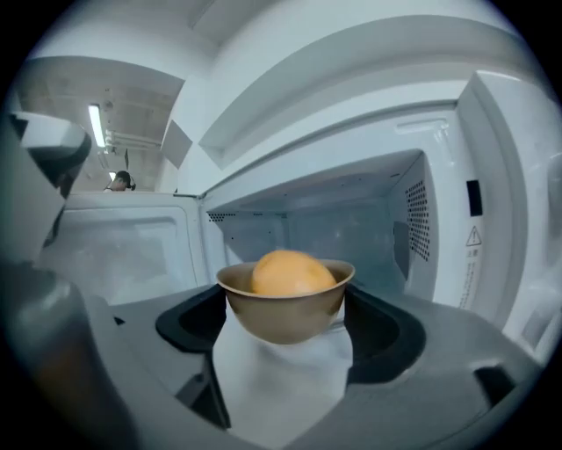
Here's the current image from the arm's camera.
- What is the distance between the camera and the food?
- 7.6 cm
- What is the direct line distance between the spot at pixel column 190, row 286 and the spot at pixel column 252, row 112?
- 70.7 cm
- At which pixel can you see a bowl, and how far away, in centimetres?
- column 286, row 316, 5.8 cm
